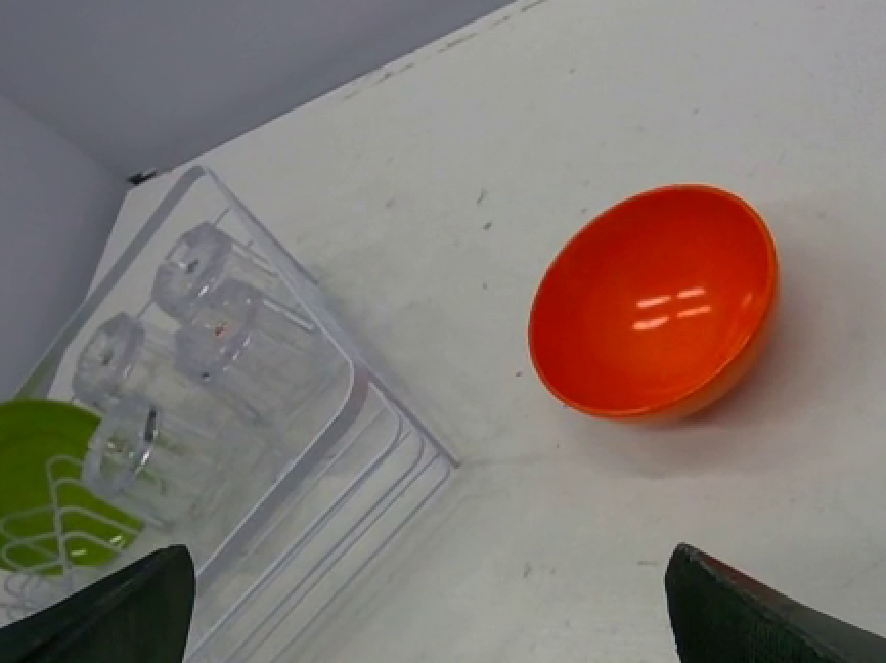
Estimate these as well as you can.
Which lateral direction in the image, right or left, should the bowl seen at <653, 307> be shifted to align with the gripper? left
In terms of the image's left and right, which way does the rack seen at <361, 492> go to reach the bowl seen at <653, 307>? right
Does 300 mm of forward motion overshoot the bowl seen at <653, 307>, in terms of where the gripper's fingertips end up? Yes or no? yes
Compared to the bowl seen at <653, 307>, which way vertically is the rack seen at <361, 492> in the image, down or up? down
